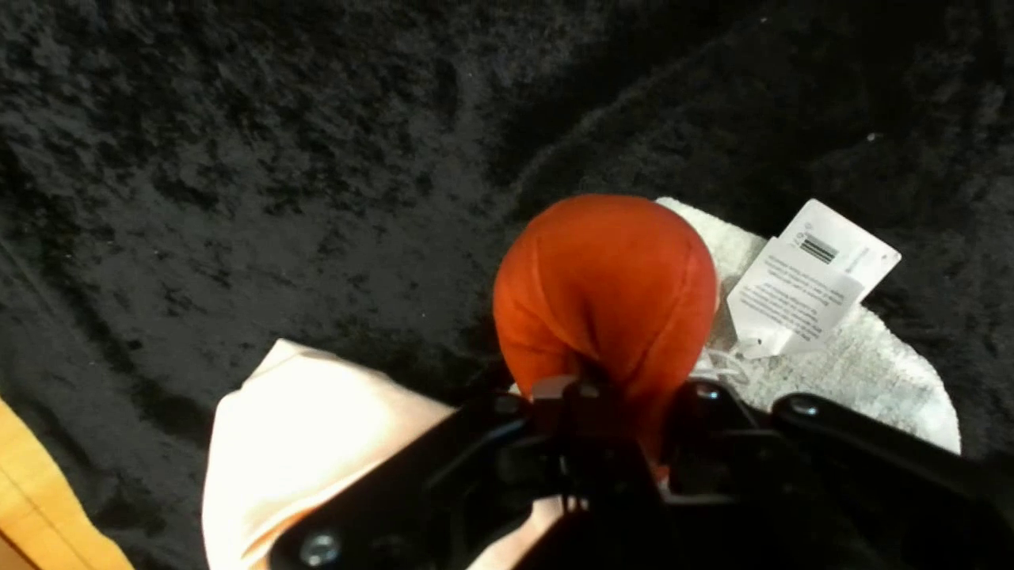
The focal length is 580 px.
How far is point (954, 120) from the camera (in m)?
0.18
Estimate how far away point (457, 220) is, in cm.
21.5
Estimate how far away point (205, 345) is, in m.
0.26
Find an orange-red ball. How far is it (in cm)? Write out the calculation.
Pixel: (606, 276)
Opposite edges: (494, 288), (699, 354)
Apparent span = sqrt((699 - 494)**2 + (354 - 288)**2) = 215 px
True span ~ 5.6 cm
Depth = focal length * true span / apparent span = 580 * 5.6 / 215 = 15.1 cm
